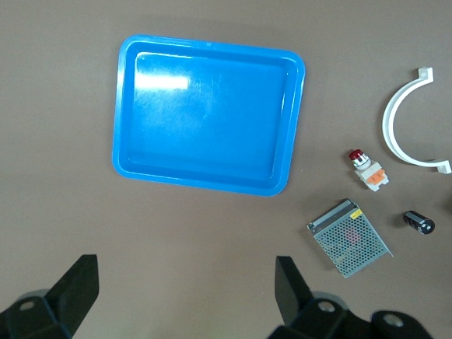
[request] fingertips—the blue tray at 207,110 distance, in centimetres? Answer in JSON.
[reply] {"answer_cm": 43.9}
